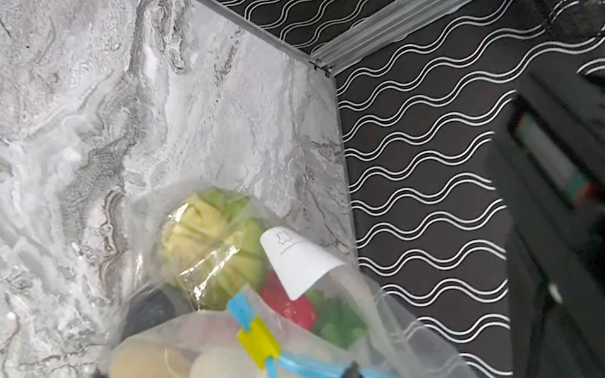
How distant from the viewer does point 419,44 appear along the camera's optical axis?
2.207 ft

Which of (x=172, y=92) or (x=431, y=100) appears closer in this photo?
(x=172, y=92)

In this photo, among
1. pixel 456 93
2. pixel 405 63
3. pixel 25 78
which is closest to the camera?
pixel 25 78

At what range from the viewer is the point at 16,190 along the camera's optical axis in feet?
0.93

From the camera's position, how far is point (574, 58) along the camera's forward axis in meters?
0.55

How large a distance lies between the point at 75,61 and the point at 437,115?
1.609 feet

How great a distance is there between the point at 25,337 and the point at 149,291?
99 millimetres

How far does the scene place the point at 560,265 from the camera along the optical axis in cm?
10.0

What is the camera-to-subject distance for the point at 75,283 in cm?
30.7

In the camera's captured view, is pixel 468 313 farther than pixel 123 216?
Yes

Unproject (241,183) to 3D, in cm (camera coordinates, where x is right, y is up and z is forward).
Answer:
(-7.4, 0.7, 47.9)

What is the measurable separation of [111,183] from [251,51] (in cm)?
28.2

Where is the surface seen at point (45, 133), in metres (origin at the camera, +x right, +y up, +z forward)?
(-0.210, 0.042, 0.310)

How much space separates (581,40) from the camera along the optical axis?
552mm

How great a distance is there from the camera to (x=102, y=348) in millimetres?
314

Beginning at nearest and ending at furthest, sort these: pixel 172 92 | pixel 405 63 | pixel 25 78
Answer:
1. pixel 25 78
2. pixel 172 92
3. pixel 405 63

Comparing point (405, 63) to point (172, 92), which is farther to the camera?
point (405, 63)

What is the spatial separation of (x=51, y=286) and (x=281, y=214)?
0.28 metres

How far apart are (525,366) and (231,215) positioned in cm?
25.2

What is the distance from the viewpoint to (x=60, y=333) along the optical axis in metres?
0.29

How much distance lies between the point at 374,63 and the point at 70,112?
20.20 inches

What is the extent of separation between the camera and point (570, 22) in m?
0.56

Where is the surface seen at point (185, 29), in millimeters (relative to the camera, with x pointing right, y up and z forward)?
(-137, 174, 463)
